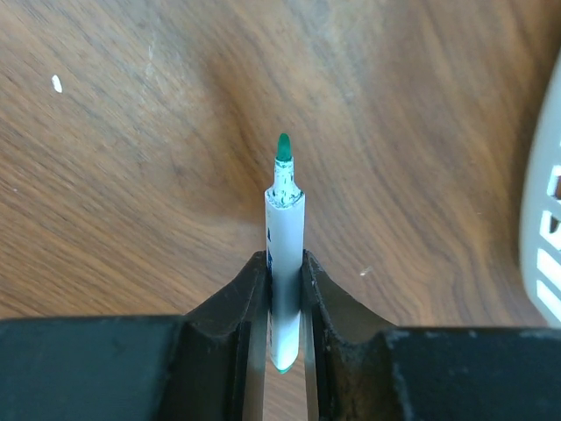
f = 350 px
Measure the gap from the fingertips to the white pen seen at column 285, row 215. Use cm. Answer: 4.2
